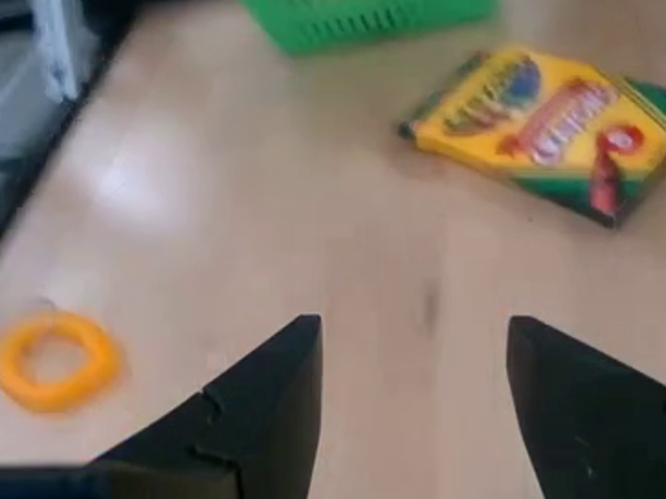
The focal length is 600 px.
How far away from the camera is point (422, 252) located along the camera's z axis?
0.23 meters

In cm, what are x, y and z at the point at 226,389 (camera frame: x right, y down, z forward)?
(-1.3, 1.7, 7.5)

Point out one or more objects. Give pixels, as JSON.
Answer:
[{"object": "orange ring", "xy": [54, 360]}]

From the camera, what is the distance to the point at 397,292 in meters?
0.23

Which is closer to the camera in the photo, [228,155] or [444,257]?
[444,257]

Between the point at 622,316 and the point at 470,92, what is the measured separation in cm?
12.6

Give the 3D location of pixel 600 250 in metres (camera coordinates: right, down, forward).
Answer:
(0.097, 0.000, 0.209)

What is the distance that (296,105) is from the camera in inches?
12.68

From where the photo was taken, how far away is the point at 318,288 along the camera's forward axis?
239mm

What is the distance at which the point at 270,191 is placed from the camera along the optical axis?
28.5 centimetres

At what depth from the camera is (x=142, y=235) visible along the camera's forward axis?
29.3 cm

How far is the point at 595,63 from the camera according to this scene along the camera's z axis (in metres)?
0.27

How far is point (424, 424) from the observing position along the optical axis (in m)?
0.19

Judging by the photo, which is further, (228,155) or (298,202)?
(228,155)

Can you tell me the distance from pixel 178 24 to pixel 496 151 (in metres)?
0.28

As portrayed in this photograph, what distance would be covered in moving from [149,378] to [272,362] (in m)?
0.17

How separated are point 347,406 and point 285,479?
0.422ft

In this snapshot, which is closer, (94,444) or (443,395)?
(443,395)
